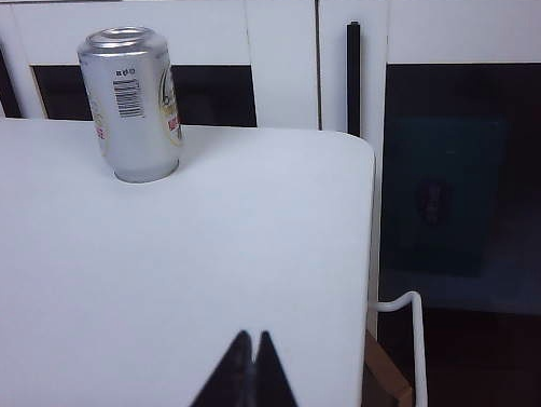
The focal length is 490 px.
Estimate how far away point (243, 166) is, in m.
0.42
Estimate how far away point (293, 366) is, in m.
0.24
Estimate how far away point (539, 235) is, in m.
0.58
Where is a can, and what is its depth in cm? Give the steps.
Location: (124, 60)
Opposite edges: (117, 27), (148, 180)
Apparent size = sqrt((148 - 117)**2 + (180 - 27)**2) = 156 px
Physical size ~ 12.3 cm
Distance = focal length * physical size / apparent size = 490 * 12.3 / 156 = 38.6 cm
